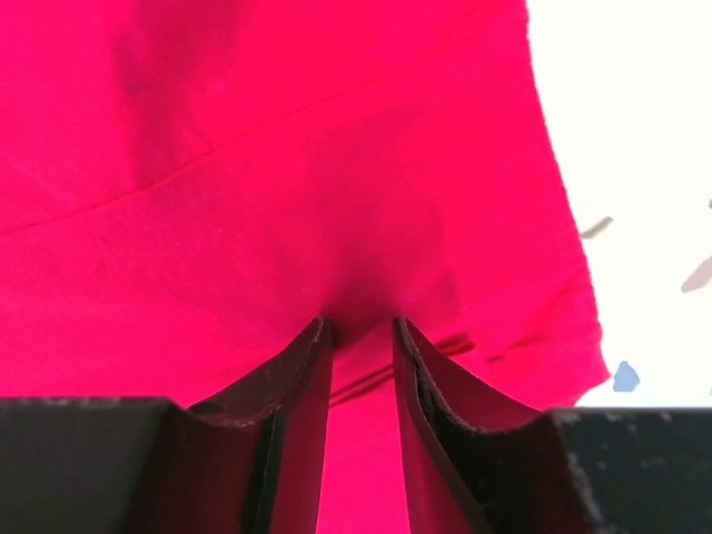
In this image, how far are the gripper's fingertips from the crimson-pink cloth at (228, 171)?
about 6.5 centimeters
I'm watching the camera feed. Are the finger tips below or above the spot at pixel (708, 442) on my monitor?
above
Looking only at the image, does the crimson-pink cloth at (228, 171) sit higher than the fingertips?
yes
